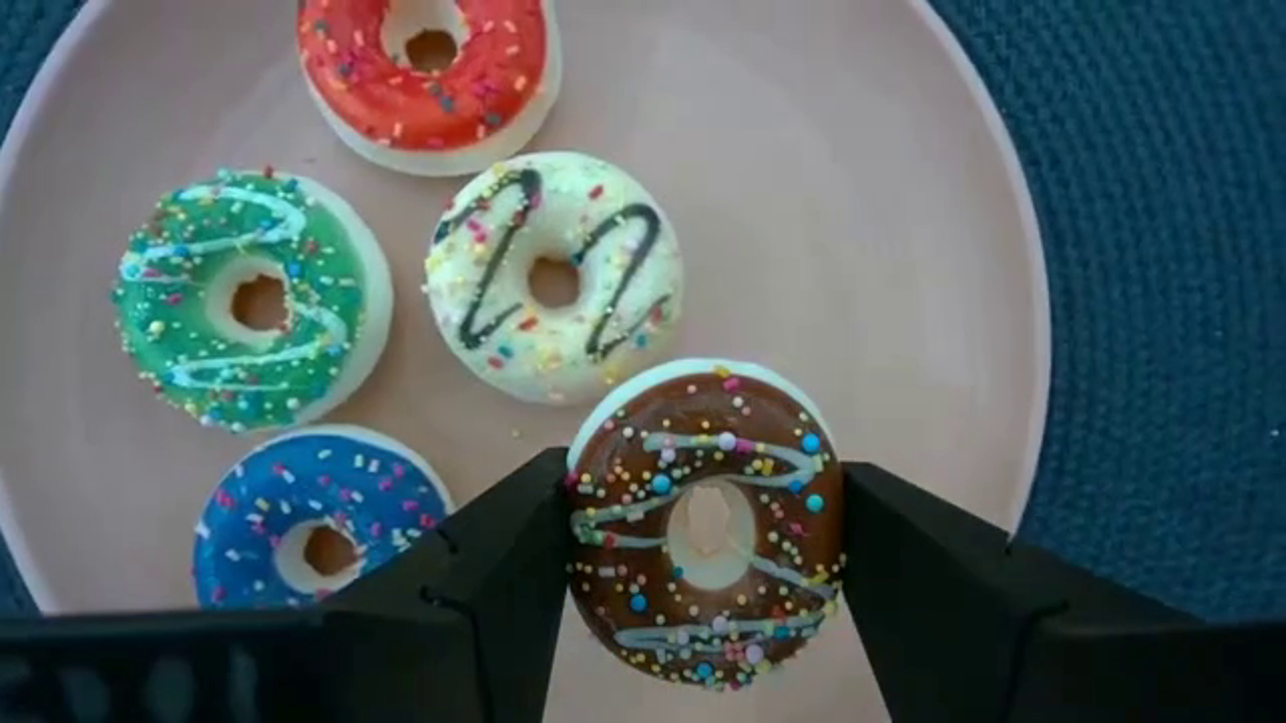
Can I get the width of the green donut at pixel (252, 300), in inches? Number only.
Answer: 2
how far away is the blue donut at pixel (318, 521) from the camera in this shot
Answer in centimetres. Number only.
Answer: 12
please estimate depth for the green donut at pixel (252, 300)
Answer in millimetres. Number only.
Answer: 121
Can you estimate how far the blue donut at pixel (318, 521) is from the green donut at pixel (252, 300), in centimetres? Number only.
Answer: 4
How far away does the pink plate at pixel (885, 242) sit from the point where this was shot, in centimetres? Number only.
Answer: 14
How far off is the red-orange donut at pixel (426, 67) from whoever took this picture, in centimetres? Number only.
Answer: 13
